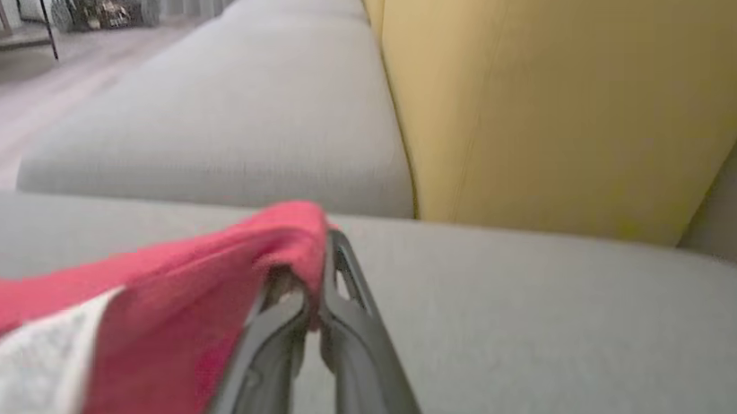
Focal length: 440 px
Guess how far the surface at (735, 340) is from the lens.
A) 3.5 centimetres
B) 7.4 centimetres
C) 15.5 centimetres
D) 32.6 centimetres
D
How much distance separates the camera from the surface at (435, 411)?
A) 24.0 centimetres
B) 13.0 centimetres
A
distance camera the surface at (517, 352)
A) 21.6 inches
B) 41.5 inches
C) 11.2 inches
C
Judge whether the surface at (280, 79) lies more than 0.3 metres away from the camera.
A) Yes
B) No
A
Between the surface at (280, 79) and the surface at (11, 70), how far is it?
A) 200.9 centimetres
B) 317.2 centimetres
A
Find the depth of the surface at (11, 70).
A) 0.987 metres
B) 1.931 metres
B
